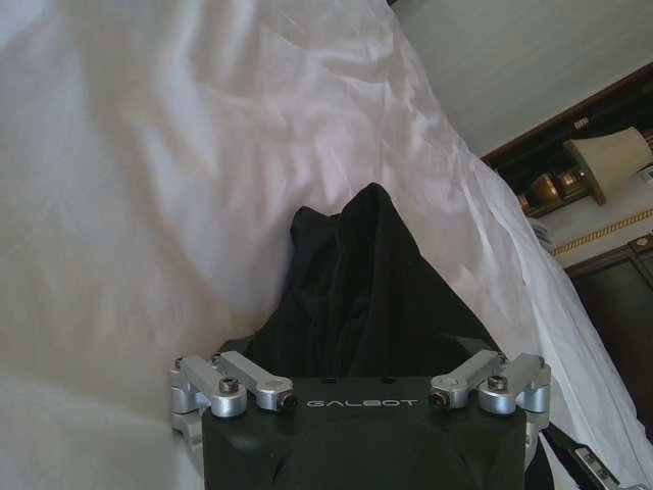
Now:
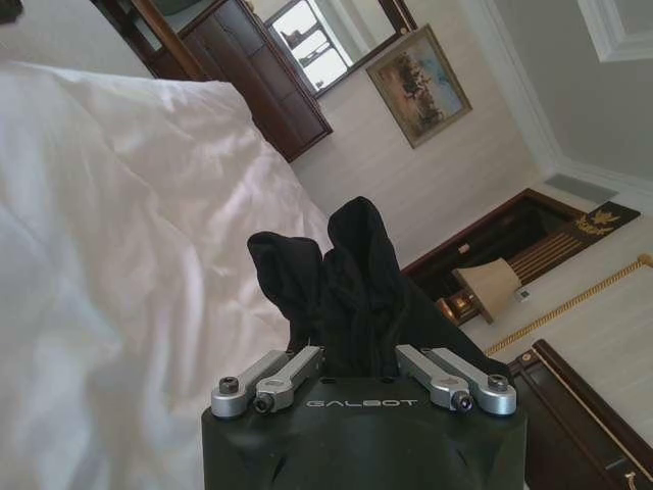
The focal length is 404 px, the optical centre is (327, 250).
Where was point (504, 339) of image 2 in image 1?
[616, 223]
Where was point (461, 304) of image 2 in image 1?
[569, 182]
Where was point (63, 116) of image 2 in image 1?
out of view
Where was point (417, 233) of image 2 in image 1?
[526, 103]
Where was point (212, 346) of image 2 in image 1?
[263, 60]
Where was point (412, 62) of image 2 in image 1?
out of view
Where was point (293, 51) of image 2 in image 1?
out of view
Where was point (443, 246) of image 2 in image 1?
[555, 120]
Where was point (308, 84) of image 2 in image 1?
out of view
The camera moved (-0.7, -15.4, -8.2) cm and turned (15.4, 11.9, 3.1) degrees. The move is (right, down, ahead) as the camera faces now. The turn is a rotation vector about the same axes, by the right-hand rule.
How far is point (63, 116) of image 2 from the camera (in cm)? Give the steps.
In image 1: out of view, so can't triangulate
Depth by eye ~ 35.3 cm
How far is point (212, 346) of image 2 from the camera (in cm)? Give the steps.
In image 1: (263, 60)
Lens distortion: small
Without the rotation = (263, 60) rotated by (-15.4, -11.9, -3.1) degrees = (174, 180)
Shift in y = 180 - 346 = -166 px
Pixels from centre = 180 - 250 = -70 px
Depth = (focal length * move down - pixels from centre * move ahead) / shift = (404 * (-15.4) - (-70) * (-8.2)) / (-166) = (-6221.6 - 574) / (-166) = -6795.6 / (-166) = 40.9 cm
